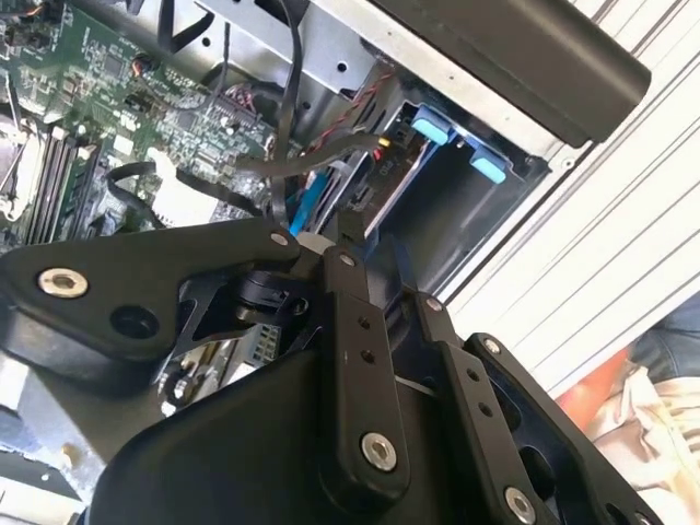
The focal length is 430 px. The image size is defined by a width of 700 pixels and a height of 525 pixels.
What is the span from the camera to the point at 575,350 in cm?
45.4

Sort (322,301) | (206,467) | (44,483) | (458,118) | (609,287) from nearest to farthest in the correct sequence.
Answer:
(206,467), (322,301), (458,118), (44,483), (609,287)

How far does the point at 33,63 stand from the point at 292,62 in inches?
8.52

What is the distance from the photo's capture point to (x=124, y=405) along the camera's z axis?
0.07m

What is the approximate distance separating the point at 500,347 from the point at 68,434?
3.87 inches

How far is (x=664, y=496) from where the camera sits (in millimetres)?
562

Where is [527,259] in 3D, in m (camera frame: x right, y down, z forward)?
(0.165, -0.002, 0.399)

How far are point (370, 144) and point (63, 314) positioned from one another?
0.15 m

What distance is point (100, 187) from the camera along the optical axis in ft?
1.16

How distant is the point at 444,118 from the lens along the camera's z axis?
0.605 ft

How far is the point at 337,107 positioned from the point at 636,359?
644 mm

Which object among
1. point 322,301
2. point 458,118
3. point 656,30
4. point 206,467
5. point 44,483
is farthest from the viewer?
point 44,483

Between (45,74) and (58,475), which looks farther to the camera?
(58,475)

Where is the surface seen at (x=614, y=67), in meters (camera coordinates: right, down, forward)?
(0.099, -0.073, 0.160)

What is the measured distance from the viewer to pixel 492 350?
0.375 ft

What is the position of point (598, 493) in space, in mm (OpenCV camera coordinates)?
(46, 43, 79)

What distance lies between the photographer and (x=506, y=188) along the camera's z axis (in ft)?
0.71

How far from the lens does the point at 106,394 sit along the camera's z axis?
67 millimetres

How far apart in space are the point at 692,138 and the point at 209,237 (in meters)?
0.39

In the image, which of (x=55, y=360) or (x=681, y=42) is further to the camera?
(x=681, y=42)

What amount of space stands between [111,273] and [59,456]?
0.03 meters

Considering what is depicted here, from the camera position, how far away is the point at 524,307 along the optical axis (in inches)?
16.83

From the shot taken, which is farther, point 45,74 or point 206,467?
point 45,74
